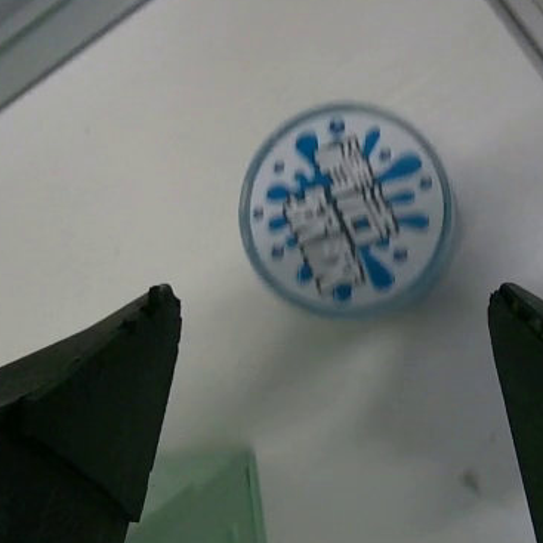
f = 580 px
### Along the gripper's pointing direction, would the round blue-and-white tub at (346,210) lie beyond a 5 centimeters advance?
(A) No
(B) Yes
A

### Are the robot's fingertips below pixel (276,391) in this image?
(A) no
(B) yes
A

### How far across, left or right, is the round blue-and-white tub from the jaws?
Right by 0.4 centimeters.

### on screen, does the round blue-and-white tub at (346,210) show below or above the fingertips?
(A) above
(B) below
A

